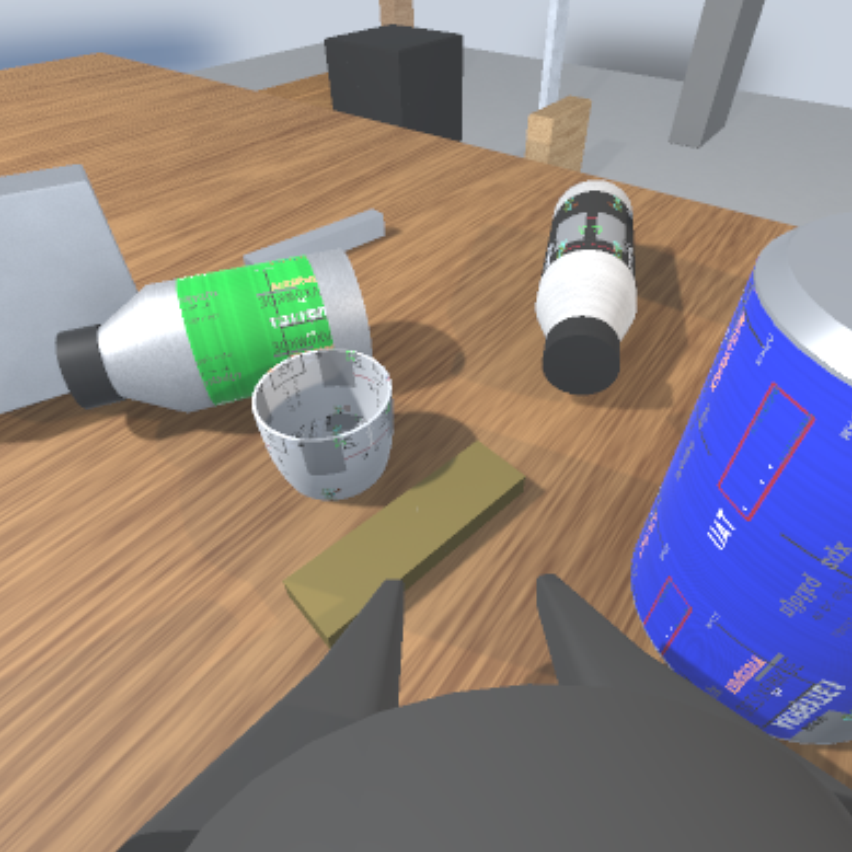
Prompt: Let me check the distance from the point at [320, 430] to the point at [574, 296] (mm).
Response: 115 millimeters

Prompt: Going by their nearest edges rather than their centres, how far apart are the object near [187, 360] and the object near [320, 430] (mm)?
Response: 9 millimeters

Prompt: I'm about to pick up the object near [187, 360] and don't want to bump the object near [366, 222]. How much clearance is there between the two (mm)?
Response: 56 millimeters

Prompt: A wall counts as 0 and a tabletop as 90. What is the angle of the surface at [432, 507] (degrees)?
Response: 90°

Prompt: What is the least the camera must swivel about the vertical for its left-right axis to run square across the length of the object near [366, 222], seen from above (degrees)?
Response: 50°

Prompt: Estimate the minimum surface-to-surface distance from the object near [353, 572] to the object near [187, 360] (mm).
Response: 58 millimeters

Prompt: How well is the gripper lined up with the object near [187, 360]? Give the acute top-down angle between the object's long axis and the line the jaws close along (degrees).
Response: 21°

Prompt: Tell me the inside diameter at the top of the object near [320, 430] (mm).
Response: 44 millimeters

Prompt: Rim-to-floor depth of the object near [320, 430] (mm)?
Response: 30 millimeters

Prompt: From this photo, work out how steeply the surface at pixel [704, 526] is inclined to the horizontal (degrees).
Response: 90°

